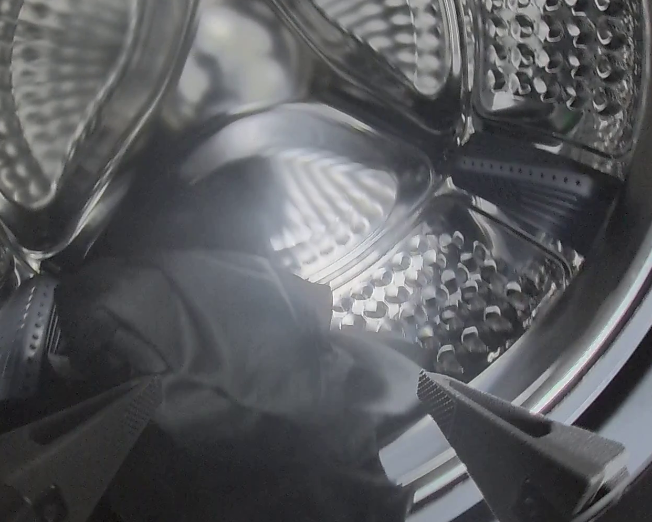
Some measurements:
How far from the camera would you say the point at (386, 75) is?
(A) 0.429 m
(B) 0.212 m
B
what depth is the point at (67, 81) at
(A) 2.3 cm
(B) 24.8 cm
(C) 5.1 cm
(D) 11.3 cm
D
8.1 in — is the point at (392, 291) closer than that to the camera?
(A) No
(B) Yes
A
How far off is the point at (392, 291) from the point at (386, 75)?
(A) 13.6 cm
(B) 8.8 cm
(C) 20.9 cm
C
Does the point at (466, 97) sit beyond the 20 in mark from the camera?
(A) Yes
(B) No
B
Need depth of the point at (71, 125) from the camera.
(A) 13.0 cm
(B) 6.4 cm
A
